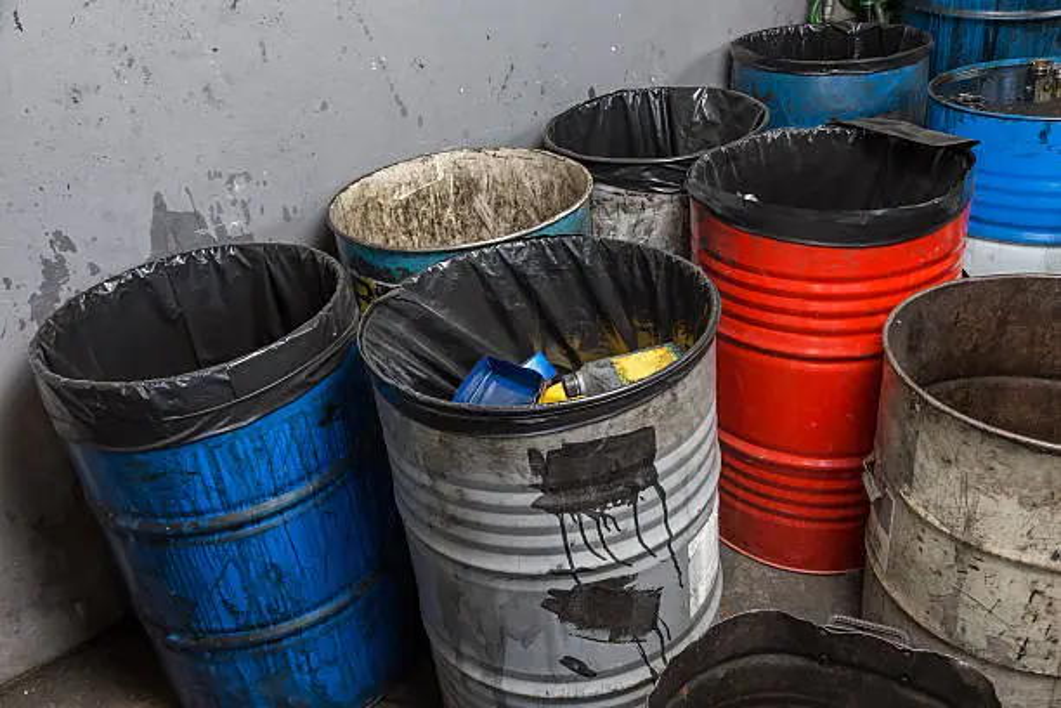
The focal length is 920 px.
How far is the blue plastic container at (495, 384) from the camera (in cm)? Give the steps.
Opposite edges: (464, 378), (542, 389)
Physical size ≈ 14.1 cm
Apparent size = sqrt((542 - 464)^2 + (389 - 378)^2) = 79 px
Depth = focal length * physical size / apparent size = 920 * 14.1 / 79 = 164.2 cm
